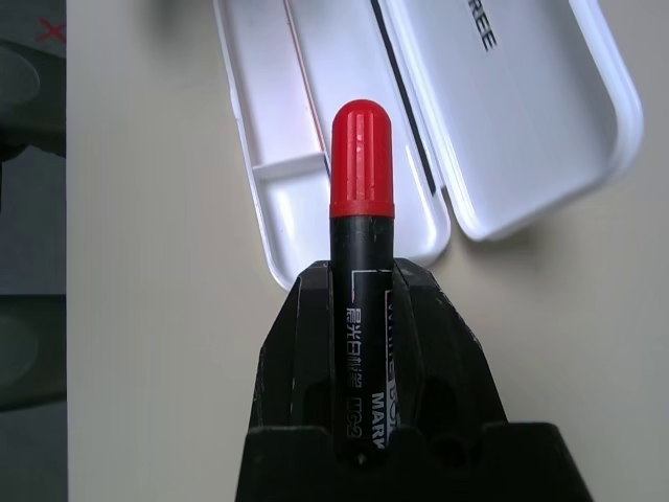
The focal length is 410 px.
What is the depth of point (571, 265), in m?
0.20
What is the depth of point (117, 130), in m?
0.21
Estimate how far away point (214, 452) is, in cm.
17.7
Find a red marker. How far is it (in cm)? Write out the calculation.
Pixel: (361, 199)
Opposite edges: (359, 100), (366, 459)
Span in the image = sqrt((366 - 359)^2 + (459 - 100)^2) = 359 px
Physical span ≈ 9.6 cm
Depth = focal length * physical span / span in the image = 410 * 9.6 / 359 = 11.0 cm
